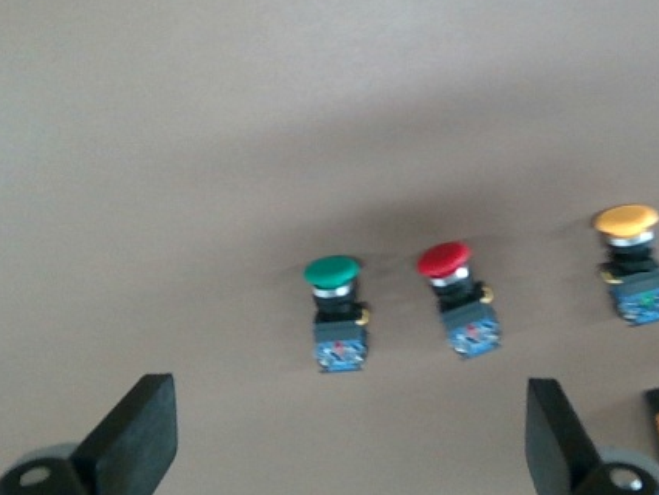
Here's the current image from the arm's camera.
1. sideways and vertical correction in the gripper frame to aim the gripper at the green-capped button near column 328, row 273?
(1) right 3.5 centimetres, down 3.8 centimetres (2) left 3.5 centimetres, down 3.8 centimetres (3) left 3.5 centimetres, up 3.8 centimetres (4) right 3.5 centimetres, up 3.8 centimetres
2
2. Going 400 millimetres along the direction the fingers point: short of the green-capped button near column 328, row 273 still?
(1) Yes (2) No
2
